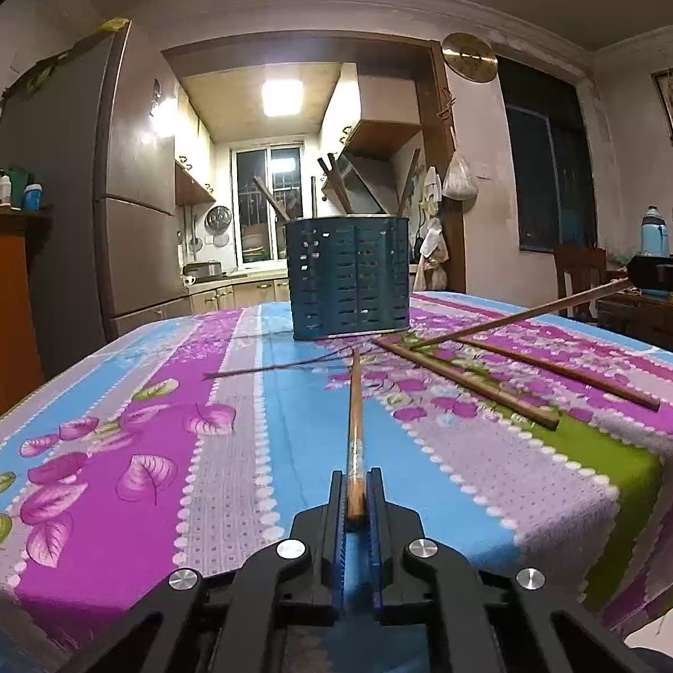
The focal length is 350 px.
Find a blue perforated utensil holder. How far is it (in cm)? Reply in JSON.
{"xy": [350, 262], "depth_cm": 37.8}
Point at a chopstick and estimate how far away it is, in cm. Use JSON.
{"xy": [642, 399], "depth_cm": 18.8}
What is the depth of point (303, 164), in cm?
324.6
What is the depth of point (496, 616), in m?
0.062
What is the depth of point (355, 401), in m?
0.208
